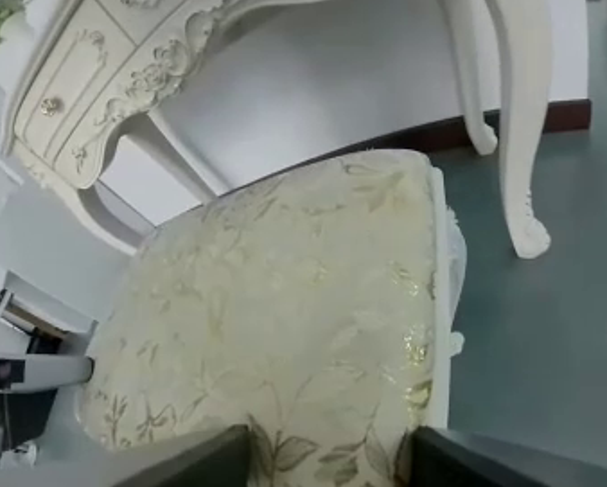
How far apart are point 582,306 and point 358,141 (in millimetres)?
753

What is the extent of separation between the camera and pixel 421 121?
75.2 centimetres

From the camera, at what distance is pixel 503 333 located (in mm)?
394

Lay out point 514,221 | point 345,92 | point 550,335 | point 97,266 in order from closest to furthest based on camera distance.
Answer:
point 550,335 → point 514,221 → point 345,92 → point 97,266

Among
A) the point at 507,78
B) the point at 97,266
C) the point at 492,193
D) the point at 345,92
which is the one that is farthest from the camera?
the point at 97,266

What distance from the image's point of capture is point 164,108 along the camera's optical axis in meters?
0.867

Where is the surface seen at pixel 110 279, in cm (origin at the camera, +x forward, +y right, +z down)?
(116.3, -92.7, 14.2)

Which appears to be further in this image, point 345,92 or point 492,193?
point 345,92

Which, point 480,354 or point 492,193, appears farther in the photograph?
point 492,193

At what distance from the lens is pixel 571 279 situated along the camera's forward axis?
37.5 centimetres

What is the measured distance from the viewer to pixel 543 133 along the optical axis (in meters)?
0.620

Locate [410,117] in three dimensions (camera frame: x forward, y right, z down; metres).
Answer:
(0.755, 0.308, -0.384)

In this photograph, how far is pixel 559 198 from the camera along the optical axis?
1.593ft

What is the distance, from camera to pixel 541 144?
60.3 cm

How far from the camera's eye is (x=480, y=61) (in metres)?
0.547

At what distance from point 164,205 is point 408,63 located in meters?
1.203

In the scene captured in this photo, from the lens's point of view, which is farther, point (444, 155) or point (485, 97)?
point (444, 155)

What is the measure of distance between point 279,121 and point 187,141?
35.9 cm

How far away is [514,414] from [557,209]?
0.465 metres

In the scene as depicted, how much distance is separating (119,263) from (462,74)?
1.524m

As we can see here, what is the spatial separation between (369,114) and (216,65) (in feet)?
1.537

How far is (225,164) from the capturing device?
1.029 meters

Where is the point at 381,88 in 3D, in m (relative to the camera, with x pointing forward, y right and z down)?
(0.712, 0.209, -0.441)
